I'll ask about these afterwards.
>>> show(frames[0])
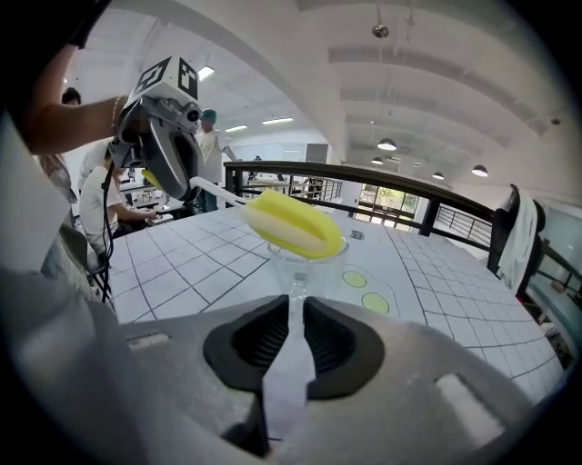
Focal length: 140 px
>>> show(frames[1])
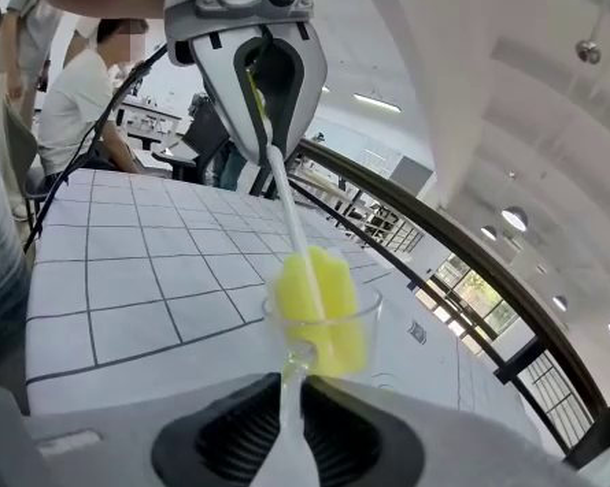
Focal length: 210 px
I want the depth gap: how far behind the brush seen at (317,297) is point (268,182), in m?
1.17
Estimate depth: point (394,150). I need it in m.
4.53
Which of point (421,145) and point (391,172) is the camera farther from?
point (391,172)
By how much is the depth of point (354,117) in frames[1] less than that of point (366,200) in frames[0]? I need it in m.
0.92
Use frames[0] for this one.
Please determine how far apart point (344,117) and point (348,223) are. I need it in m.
4.72
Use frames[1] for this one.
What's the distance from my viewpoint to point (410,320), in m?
0.43
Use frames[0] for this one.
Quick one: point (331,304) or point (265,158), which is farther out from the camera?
point (265,158)
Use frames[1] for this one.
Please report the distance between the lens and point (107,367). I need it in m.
0.09
